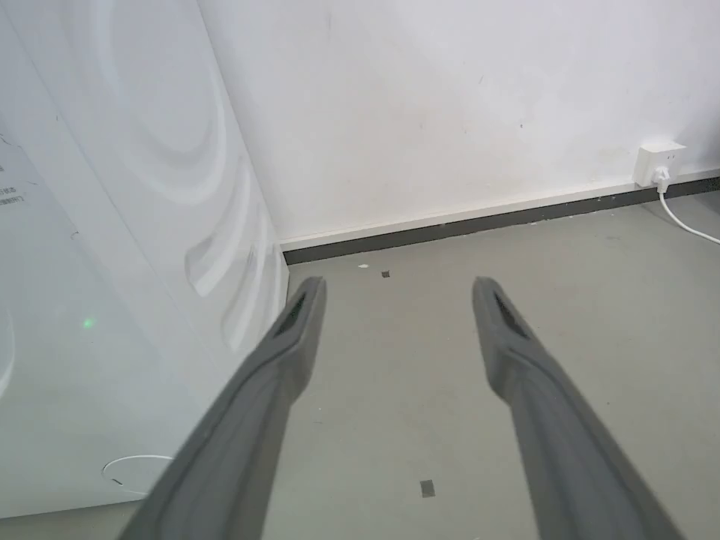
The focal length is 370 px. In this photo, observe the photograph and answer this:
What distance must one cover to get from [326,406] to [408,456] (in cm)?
15.4

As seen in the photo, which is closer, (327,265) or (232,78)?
(232,78)

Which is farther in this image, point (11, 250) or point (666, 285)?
point (666, 285)

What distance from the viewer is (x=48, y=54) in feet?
0.822

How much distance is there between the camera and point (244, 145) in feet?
2.341

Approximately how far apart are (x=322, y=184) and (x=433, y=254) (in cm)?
29.8

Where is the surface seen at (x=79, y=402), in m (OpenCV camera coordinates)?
(-0.263, 0.125, 0.362)

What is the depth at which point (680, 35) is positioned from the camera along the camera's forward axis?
26.05 inches

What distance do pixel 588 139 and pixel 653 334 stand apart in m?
0.448

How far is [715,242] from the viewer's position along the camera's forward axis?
0.731 m

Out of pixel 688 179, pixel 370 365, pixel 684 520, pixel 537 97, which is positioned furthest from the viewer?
pixel 688 179

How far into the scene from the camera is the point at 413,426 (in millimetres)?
552

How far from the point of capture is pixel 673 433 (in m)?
0.468

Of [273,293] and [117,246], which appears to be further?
[273,293]

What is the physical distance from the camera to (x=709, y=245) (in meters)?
0.728

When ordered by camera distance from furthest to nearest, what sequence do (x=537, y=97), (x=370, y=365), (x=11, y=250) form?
(x=537, y=97)
(x=370, y=365)
(x=11, y=250)

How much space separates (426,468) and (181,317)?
372 mm

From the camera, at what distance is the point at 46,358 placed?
1.061 feet

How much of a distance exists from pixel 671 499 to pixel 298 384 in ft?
1.878

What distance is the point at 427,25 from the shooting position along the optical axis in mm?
636

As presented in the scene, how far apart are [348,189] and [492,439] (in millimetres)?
555

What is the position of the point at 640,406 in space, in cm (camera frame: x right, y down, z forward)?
(41.3, 20.3, 50.5)

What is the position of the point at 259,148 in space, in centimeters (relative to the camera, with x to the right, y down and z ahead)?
(-19.7, -24.1, 74.6)
